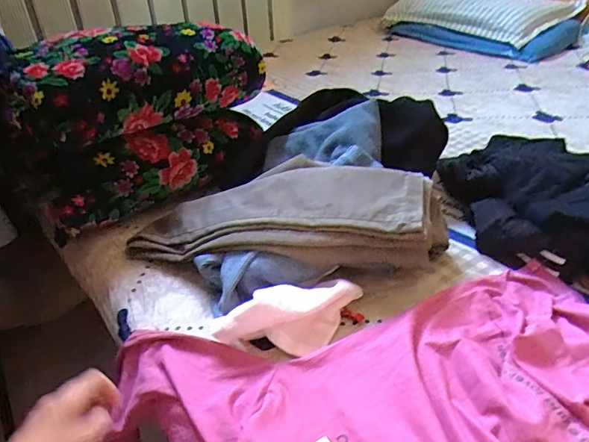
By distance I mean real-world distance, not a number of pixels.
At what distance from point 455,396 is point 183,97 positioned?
1.895 feet

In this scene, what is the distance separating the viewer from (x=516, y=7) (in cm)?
175.3

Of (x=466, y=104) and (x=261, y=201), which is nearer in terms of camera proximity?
(x=261, y=201)

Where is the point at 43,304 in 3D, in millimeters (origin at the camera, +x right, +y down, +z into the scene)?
(-622, 208, 1084)

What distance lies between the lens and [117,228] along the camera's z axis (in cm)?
71.1

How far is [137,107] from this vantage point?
0.67 metres

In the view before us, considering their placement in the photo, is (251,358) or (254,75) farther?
(254,75)

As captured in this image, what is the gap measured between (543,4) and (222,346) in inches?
76.30

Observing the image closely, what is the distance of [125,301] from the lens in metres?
0.59

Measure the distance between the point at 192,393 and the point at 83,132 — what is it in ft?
1.34

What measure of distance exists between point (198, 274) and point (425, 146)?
0.47m

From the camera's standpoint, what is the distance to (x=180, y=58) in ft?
2.26

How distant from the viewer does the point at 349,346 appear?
1.680 ft

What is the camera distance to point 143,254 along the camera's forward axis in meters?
0.65

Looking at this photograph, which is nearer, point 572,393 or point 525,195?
point 572,393

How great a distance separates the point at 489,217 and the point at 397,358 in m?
0.31

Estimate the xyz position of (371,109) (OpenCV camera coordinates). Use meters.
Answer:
(0.137, -0.199, 0.780)

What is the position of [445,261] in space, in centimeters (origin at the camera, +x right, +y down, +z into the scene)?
(22.4, 6.1, 65.1)

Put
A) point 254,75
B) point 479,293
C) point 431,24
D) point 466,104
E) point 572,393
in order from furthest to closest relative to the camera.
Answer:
point 431,24
point 466,104
point 254,75
point 479,293
point 572,393

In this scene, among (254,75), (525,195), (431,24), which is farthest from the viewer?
(431,24)

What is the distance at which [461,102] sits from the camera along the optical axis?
4.197 feet

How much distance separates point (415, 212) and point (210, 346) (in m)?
0.31

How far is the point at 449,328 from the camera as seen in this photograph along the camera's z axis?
0.53 meters
